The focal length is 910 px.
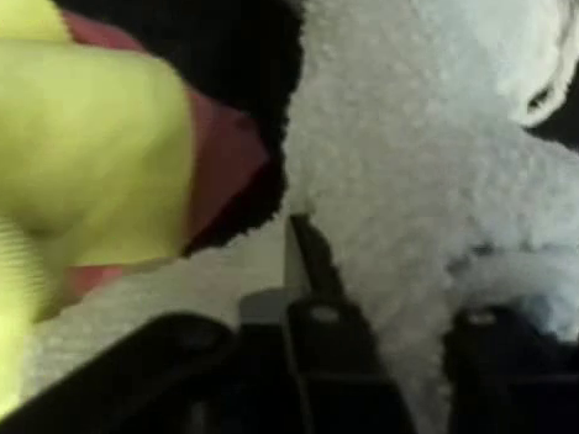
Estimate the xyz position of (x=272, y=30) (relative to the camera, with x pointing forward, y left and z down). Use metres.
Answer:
(0.374, 0.008, -0.078)

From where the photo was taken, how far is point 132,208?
297 mm

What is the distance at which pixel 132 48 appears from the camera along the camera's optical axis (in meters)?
0.341

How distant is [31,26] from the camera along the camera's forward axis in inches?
11.03

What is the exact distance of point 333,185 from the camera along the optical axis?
16.0 cm

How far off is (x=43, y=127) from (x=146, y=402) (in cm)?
17.0

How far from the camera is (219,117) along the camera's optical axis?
0.343 metres

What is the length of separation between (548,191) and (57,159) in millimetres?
164

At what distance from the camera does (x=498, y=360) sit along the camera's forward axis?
0.121m

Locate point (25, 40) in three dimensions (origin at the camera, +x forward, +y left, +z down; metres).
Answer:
(0.276, 0.083, -0.056)

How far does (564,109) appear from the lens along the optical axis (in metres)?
0.413

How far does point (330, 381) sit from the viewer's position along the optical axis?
0.349 feet

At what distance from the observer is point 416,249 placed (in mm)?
143

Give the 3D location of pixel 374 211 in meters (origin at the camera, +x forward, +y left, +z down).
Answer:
(0.151, -0.014, -0.001)
